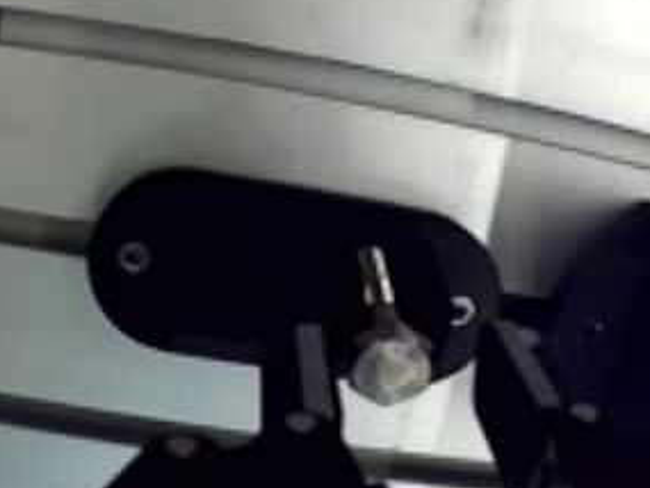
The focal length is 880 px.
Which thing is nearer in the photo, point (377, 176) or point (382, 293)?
point (382, 293)

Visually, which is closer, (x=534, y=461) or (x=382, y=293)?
(x=534, y=461)

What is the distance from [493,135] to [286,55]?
5.7 cm

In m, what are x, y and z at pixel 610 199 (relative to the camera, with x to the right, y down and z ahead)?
(0.079, -0.013, 0.232)

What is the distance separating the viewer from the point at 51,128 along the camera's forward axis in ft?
0.68

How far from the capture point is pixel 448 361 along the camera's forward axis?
22.3cm

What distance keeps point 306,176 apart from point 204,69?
3.7 centimetres

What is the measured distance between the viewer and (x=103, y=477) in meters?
0.23

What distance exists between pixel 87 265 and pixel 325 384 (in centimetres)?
8.1

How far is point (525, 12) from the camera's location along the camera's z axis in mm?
217

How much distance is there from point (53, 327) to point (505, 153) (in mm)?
125

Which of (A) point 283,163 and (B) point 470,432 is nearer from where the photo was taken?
(A) point 283,163

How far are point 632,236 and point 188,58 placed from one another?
0.421ft

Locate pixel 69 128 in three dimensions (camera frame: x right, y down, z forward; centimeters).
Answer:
(-6.2, -2.9, 20.8)

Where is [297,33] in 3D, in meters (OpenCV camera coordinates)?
(-0.006, -0.052, 0.210)

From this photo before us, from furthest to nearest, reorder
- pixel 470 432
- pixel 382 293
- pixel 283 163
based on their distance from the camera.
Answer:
pixel 470 432
pixel 283 163
pixel 382 293

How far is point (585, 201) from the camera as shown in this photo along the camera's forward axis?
9.11 inches

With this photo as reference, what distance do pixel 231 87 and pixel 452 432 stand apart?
0.366 feet

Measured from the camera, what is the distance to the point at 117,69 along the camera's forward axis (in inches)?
8.13

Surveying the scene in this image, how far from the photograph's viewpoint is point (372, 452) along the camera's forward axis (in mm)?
240

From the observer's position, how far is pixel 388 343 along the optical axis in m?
0.18

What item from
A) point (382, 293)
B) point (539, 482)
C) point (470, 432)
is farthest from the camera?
point (470, 432)

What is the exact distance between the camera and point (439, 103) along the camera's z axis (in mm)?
223
